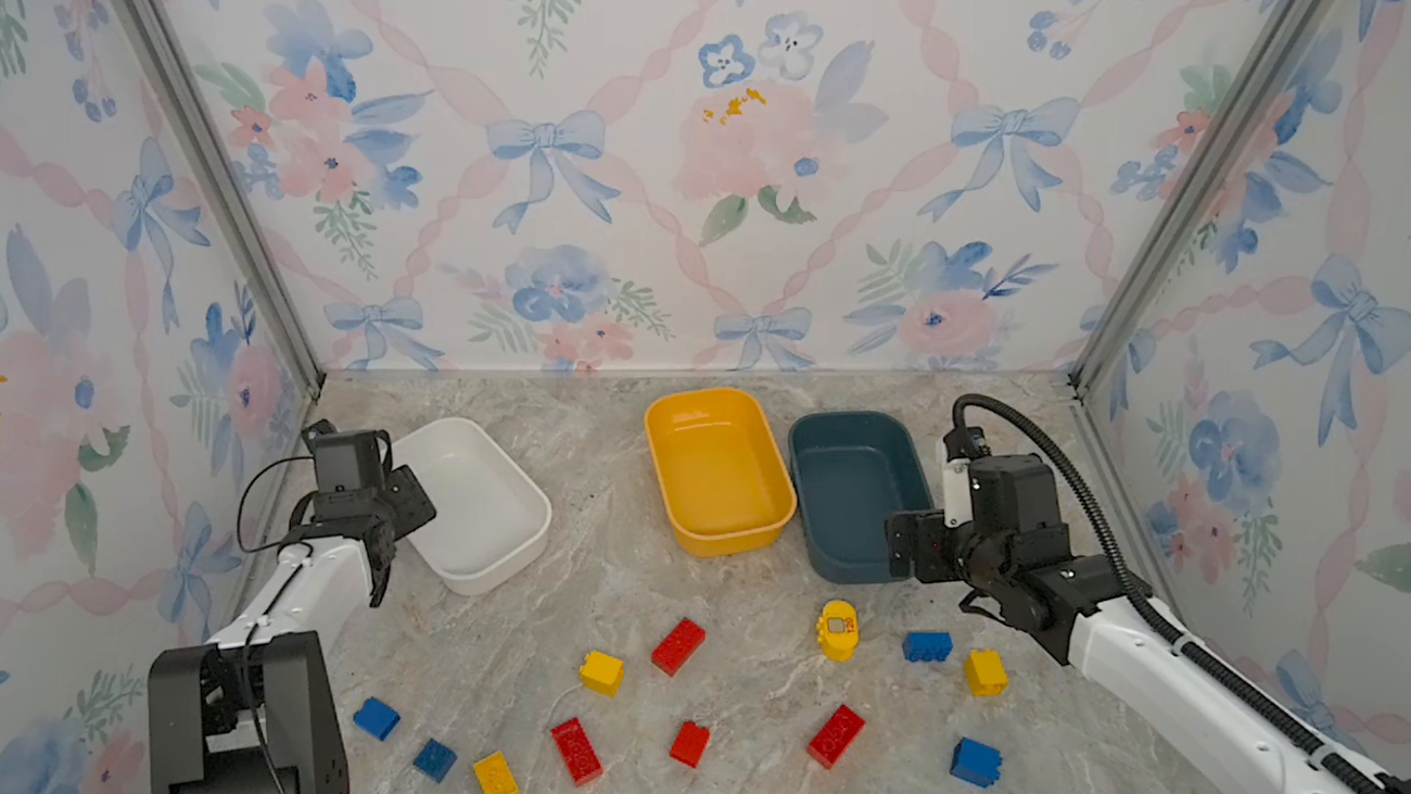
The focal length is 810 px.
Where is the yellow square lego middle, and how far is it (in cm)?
(600, 672), 90.9 cm
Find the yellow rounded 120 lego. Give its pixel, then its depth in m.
(839, 619), 0.946 m
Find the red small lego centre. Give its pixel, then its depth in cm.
(691, 740), 88.1 cm
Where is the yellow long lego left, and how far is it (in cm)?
(494, 769), 84.8 cm
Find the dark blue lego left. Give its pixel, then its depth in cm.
(435, 759), 85.8 cm
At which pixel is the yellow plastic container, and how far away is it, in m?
(720, 471), 1.164 m
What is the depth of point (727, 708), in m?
0.910
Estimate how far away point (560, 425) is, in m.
1.173
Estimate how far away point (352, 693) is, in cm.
91.8
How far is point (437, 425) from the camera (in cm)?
108.8
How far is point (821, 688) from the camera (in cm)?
92.5
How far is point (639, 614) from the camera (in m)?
0.984
